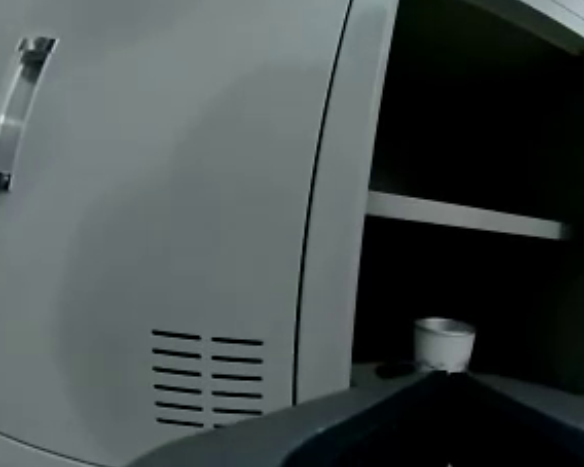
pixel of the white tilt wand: no white tilt wand in this image
the frame post depth (from camera): 0.19 m
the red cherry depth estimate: not visible
